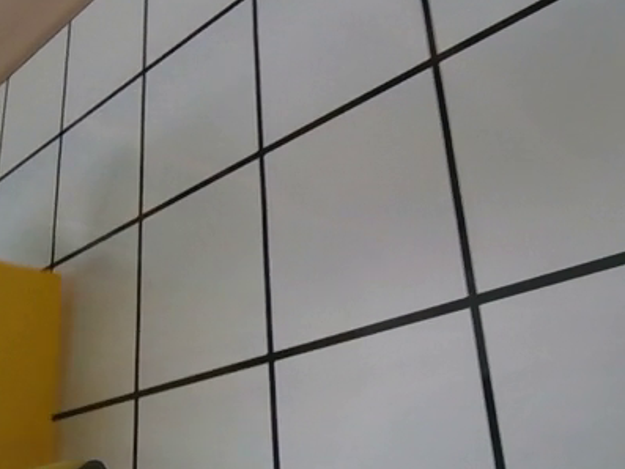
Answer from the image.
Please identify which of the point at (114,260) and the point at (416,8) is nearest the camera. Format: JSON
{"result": "point at (416,8)"}

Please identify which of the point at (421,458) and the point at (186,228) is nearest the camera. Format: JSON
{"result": "point at (421,458)"}

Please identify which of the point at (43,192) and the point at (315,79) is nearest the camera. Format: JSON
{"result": "point at (315,79)"}

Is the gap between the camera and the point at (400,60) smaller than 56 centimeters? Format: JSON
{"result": true}

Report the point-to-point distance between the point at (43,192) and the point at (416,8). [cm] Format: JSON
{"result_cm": 31.7}

